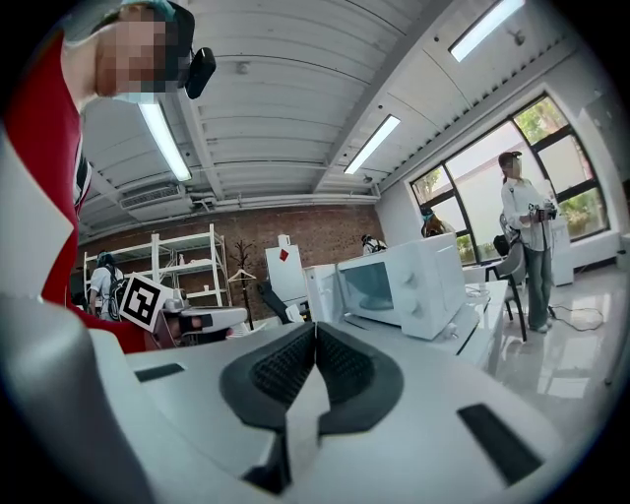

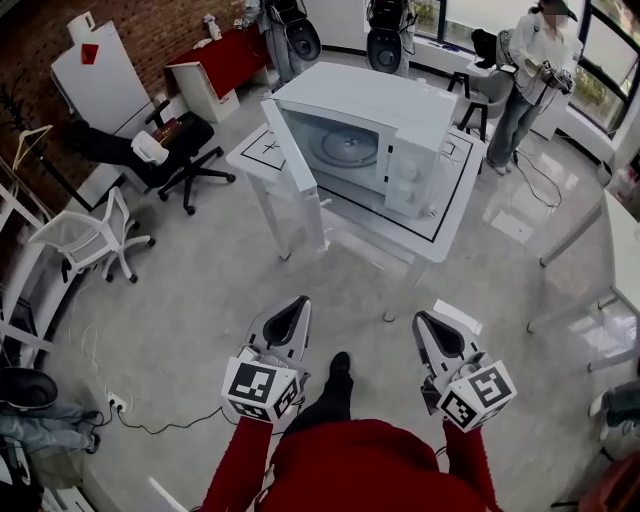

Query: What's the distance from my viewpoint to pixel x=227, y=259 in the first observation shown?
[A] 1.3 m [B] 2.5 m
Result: [B]
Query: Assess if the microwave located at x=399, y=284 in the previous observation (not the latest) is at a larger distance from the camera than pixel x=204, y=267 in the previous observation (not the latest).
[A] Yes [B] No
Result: [B]
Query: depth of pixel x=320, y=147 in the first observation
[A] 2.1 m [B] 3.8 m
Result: [A]
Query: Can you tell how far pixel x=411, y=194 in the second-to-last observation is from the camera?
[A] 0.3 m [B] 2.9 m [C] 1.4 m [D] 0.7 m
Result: [B]
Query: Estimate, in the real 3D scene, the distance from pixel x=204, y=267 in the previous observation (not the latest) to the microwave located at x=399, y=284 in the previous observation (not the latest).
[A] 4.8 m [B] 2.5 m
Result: [B]
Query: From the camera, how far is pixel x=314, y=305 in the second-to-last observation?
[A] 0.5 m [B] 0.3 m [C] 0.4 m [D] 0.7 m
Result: [C]
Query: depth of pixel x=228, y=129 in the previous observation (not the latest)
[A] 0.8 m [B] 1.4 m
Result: [B]
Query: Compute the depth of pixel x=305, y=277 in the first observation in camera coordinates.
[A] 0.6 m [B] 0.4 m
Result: [B]
